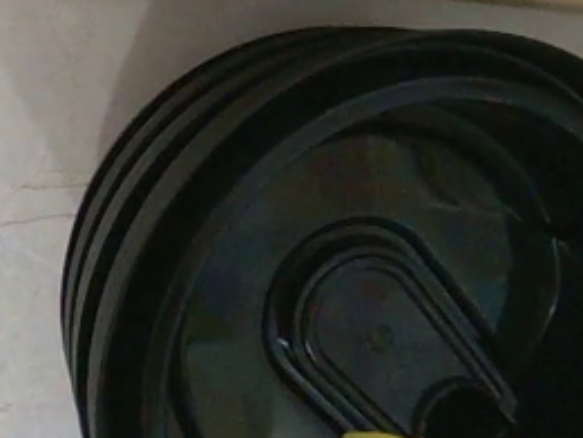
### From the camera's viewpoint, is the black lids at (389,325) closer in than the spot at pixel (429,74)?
no

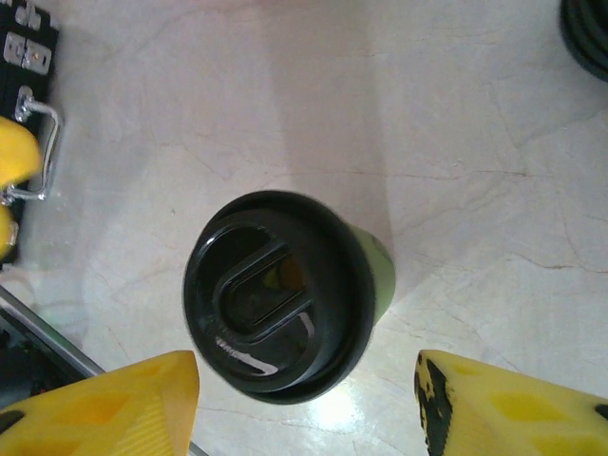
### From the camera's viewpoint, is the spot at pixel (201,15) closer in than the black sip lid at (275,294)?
no

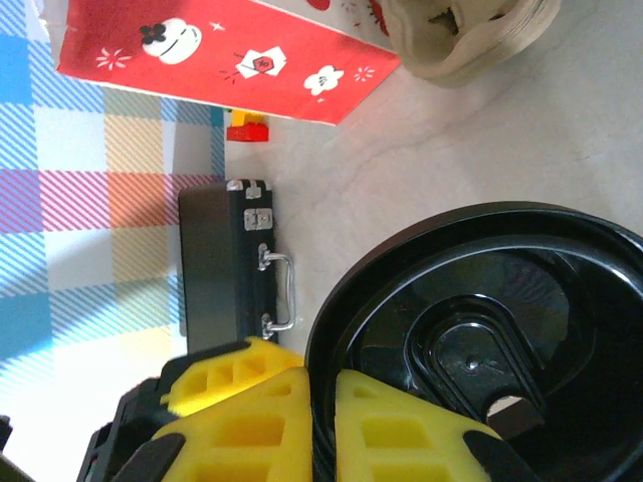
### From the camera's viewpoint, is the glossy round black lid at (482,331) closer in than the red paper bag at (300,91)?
yes

